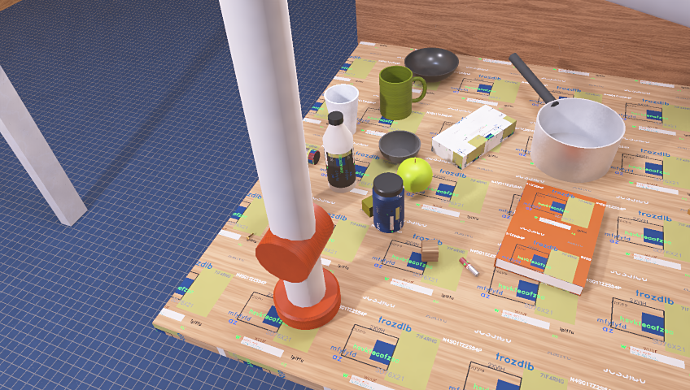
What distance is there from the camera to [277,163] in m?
0.651

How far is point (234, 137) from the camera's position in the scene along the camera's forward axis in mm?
2421

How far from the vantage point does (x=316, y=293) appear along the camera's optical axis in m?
0.866

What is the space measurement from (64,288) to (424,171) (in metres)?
1.461

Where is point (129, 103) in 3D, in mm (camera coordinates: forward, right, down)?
(2684, -1098, -467)

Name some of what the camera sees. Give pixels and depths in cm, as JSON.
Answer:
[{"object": "mug", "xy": [398, 93], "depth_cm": 122.7}, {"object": "book", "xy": [552, 237], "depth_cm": 95.9}, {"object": "box", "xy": [473, 136], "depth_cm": 115.9}, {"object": "bowl", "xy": [432, 63], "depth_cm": 143.7}]

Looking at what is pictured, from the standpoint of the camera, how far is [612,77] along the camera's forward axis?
1.347 m

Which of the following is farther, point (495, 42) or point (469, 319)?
point (495, 42)

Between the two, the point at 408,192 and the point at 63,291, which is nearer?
the point at 408,192

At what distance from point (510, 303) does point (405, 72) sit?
2.028ft

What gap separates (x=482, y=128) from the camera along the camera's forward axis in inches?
46.32

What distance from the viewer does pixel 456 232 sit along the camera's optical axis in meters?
1.017

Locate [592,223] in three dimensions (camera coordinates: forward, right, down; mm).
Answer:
(977, 460, 52)

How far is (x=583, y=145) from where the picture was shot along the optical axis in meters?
1.165

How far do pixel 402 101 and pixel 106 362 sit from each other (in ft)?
4.021

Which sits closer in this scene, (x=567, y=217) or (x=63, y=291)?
(x=567, y=217)

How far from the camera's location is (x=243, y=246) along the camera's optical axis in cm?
103.0

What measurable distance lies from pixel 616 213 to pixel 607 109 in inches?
9.23
